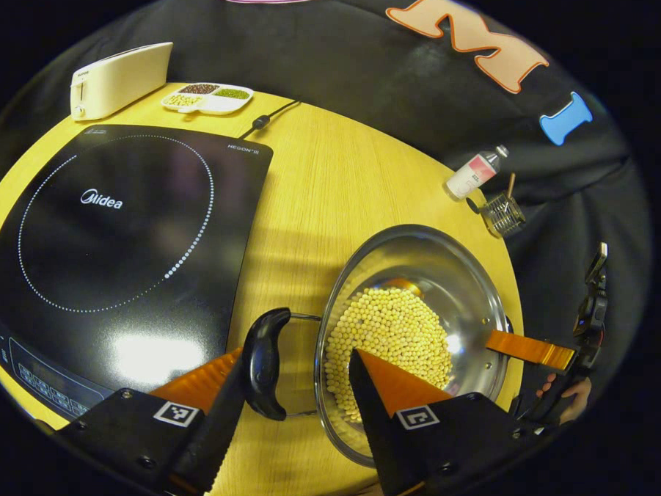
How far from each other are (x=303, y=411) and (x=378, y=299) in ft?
0.490

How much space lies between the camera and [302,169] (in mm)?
302

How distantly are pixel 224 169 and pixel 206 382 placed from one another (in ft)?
0.652

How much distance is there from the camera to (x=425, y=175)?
0.462 meters

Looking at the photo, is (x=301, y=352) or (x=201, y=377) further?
(x=301, y=352)

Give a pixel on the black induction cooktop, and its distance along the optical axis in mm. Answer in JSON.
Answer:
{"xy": [119, 231], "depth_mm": 123}

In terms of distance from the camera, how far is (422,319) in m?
0.248

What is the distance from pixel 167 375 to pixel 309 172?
30.1cm

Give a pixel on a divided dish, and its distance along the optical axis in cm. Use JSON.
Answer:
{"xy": [207, 97], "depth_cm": 29.3}

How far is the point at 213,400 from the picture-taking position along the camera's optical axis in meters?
0.071

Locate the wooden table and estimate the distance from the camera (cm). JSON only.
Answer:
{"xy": [318, 187], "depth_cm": 29.7}

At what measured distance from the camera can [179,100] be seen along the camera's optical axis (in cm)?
26.4

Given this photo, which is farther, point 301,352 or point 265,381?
point 301,352

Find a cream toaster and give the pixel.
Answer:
[119, 81]

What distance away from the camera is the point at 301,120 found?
37.2 centimetres

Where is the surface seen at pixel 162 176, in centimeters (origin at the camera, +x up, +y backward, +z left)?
(7.5, -16.0, 14.6)

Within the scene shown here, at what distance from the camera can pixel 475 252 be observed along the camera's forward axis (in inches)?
16.25

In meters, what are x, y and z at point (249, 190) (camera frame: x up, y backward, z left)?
(0.060, -0.197, 0.072)

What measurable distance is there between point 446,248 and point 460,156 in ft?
1.591

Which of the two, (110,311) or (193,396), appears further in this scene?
(110,311)

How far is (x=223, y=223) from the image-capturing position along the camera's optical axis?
0.558 ft

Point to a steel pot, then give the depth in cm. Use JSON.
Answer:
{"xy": [420, 264], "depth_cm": 24.9}
